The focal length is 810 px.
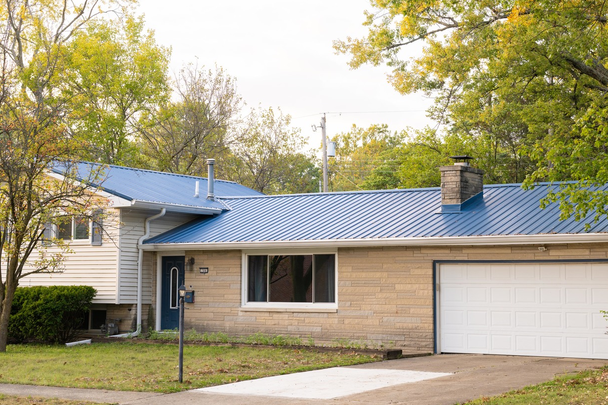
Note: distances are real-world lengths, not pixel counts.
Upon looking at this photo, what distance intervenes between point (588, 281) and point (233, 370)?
715 cm

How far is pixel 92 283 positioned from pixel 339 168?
4322 centimetres

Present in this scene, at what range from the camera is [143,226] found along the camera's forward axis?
21.0 meters

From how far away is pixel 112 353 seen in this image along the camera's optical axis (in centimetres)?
1695

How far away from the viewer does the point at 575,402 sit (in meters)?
9.83

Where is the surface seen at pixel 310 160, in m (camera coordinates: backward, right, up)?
(-53.39, 0.46, 2.77)

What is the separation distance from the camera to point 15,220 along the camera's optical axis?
55.9 feet

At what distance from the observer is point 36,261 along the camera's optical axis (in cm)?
1987

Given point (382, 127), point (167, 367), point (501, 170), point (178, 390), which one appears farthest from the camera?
point (382, 127)

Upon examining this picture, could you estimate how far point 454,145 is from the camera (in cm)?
3006

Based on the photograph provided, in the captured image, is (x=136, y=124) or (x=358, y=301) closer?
(x=358, y=301)

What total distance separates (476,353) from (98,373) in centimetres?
776

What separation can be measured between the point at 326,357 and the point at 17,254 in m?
7.11

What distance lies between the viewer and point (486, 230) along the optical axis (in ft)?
55.0

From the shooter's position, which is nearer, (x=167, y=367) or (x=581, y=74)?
(x=167, y=367)

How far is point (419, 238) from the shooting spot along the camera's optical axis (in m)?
17.0

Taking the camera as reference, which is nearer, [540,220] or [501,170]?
[540,220]

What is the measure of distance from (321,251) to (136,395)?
805 cm

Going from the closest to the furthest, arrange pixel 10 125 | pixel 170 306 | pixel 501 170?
pixel 10 125 < pixel 170 306 < pixel 501 170

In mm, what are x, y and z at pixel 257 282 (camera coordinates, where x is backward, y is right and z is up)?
(-19609, -1134, -1927)

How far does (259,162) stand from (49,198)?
2903 centimetres

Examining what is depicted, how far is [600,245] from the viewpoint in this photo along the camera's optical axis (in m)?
15.6

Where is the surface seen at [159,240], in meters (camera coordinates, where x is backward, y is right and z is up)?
(-20.74, -3.71, -0.98)
